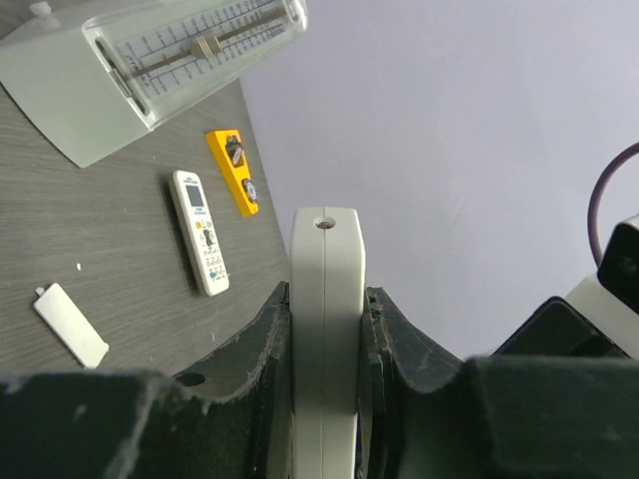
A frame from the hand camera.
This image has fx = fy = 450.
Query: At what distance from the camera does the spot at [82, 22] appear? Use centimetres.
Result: 29.1 cm
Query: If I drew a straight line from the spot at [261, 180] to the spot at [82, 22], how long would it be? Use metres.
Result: 0.518 m
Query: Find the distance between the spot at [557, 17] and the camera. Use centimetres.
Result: 75.5 cm
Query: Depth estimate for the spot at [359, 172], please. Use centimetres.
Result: 83.1 cm
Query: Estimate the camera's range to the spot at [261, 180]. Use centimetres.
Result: 80.6 cm
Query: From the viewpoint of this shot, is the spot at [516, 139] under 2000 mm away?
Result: Yes
